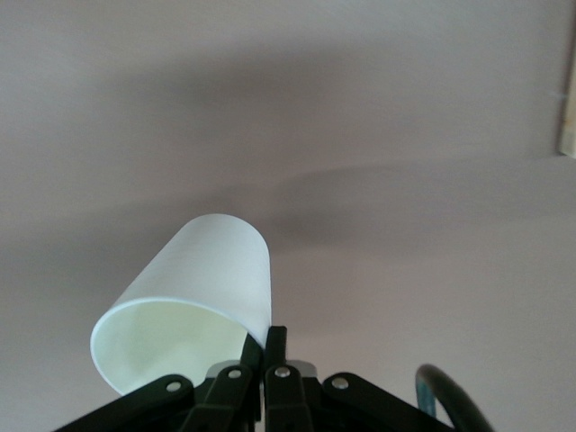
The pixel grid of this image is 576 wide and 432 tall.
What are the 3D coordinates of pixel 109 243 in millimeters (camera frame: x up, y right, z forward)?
(-22, -152, 291)

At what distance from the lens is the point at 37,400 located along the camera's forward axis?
405 mm

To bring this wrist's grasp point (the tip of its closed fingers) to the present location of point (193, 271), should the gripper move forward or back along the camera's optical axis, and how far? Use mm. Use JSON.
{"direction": "back", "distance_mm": 25}

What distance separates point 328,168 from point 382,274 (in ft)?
0.328

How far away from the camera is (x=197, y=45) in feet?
0.707

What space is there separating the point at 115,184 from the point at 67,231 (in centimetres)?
7.0

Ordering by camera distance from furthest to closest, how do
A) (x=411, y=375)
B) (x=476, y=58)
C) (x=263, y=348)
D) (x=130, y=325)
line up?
(x=411, y=375), (x=476, y=58), (x=130, y=325), (x=263, y=348)

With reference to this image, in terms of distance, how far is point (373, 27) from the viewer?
20.3 cm

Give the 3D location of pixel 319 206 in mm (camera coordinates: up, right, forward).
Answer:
(8, 22, 259)

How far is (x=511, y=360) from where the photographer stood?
12.35 inches

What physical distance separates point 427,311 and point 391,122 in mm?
166

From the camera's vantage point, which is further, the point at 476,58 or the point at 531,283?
the point at 531,283

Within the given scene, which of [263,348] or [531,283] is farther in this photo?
[531,283]

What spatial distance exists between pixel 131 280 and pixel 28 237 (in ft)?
0.307

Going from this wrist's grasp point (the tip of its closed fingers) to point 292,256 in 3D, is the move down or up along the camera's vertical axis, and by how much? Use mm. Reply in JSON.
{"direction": "up", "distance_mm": 29}

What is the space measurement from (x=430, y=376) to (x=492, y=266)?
0.576ft

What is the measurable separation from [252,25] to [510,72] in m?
0.158

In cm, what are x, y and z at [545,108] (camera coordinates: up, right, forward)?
(6.8, 15.9, 21.5)

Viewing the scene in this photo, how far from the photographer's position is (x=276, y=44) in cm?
21.2

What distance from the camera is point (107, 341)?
0.147 m

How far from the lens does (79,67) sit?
8.96 inches

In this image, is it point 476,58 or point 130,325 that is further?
point 476,58

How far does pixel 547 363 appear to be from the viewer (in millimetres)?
311

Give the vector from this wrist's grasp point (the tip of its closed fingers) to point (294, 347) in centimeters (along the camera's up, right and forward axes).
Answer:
(-6.4, 1.5, 16.5)

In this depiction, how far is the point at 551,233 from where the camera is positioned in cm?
25.3

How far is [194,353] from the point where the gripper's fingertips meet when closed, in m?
0.041

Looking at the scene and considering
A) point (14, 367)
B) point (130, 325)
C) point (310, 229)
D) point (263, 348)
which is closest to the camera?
point (263, 348)
